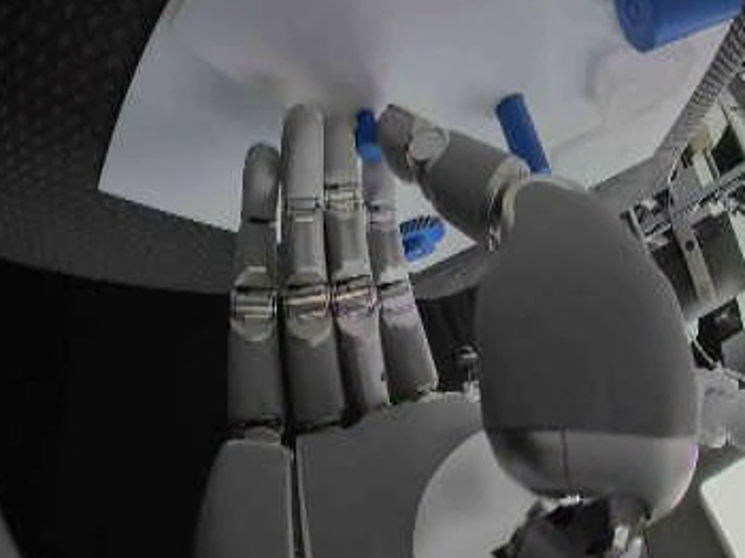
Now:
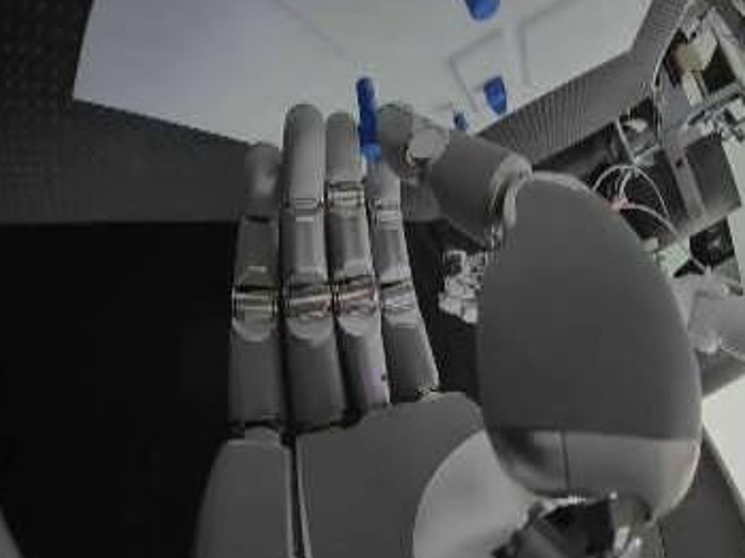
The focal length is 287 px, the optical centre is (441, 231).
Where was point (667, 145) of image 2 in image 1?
[678, 227]
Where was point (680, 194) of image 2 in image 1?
[690, 278]
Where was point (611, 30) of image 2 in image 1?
[636, 147]
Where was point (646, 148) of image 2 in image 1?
[656, 227]
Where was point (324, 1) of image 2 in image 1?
hidden
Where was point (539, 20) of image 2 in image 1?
[571, 147]
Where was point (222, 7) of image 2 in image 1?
[260, 134]
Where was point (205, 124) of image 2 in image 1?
[233, 222]
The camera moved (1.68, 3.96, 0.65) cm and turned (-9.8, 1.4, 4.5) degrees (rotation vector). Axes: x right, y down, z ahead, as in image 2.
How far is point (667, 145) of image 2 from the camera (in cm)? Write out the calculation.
Match in image 1: (678, 227)
Lens distortion: too large to triangulate
Estimated depth: about 112.3 cm
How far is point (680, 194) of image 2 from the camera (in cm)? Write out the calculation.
Match in image 1: (690, 278)
Lens distortion: too large to triangulate
Estimated depth: about 114.7 cm
